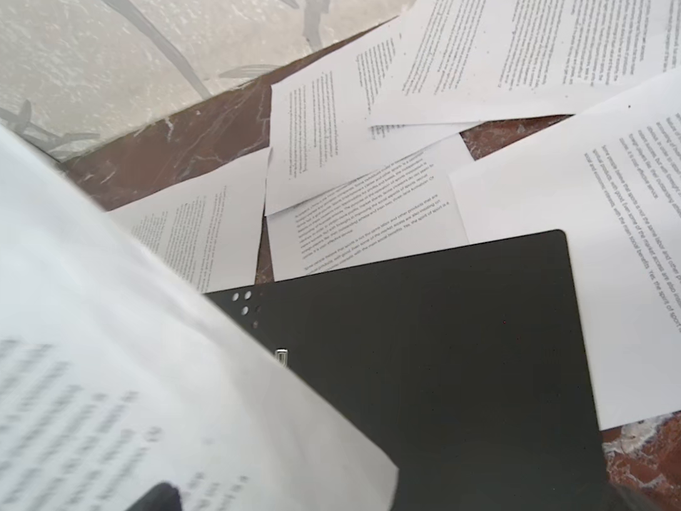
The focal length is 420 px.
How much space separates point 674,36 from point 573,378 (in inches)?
10.64

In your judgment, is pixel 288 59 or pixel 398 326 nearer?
pixel 398 326

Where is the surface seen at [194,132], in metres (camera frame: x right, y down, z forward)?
(-0.202, -0.161, 0.623)

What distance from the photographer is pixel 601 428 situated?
0.736ft

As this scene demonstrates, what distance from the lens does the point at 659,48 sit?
311 mm

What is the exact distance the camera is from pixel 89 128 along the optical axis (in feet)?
2.581

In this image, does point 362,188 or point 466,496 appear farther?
point 362,188

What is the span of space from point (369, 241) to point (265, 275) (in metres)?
0.112

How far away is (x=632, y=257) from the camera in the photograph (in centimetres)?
25.5

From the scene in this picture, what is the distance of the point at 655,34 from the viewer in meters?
0.318

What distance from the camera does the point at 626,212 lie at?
0.269m

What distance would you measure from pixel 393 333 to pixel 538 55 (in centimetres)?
26.9

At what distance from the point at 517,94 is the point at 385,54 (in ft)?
0.585

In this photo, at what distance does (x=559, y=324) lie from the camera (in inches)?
10.22

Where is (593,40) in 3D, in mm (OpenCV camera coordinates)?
(219, -174, 346)

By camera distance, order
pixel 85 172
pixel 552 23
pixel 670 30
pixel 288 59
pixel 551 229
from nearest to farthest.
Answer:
pixel 551 229
pixel 670 30
pixel 552 23
pixel 288 59
pixel 85 172

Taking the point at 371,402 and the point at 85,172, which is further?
the point at 85,172

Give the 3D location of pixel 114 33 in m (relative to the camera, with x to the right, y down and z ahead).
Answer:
(-0.309, -0.287, 0.627)

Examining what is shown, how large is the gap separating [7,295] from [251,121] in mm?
474

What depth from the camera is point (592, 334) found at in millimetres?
247

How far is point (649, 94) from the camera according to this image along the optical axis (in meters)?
0.298

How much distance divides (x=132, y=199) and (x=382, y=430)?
1.607 feet

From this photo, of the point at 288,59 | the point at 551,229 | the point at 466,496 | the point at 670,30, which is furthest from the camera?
the point at 288,59
